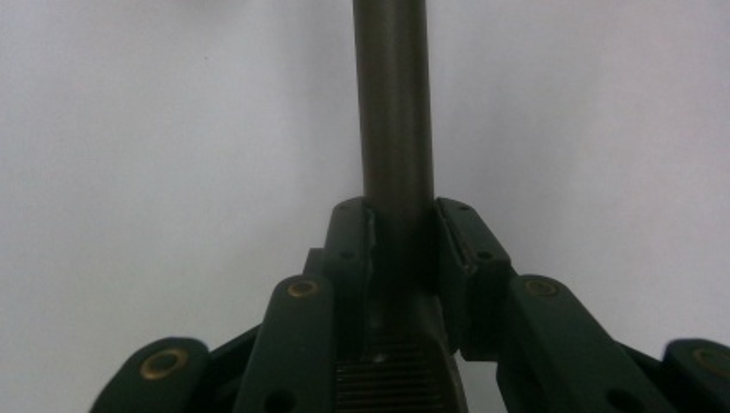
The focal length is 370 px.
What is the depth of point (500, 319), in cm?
7.2
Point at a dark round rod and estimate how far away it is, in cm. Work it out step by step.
Position in the image: (391, 45)
Endpoints: (362, 139), (430, 135)
Size in the image = √((430 - 362)² + (139 - 135)²) = 68 px
True size ≈ 1.5 cm
Distance from the camera = focal length · true size / size in the image = 370 · 1.5 / 68 = 8.2 cm
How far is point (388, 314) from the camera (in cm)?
8.2
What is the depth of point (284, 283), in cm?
7.0
